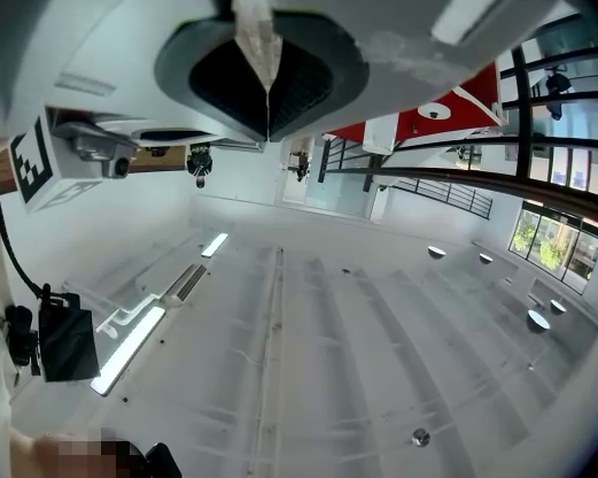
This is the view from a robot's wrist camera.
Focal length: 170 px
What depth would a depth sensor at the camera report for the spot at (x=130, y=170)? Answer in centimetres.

213 cm

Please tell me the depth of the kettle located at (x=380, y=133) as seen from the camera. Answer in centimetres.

60 cm

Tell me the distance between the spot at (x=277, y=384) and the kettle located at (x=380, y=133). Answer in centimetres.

247 cm

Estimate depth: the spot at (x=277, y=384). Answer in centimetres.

172 cm

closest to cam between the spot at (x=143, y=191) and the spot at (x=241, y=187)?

the spot at (x=143, y=191)

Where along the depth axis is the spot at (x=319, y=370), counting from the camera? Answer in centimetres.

219 cm

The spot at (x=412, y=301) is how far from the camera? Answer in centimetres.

431 cm

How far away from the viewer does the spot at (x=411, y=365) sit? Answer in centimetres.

250 cm

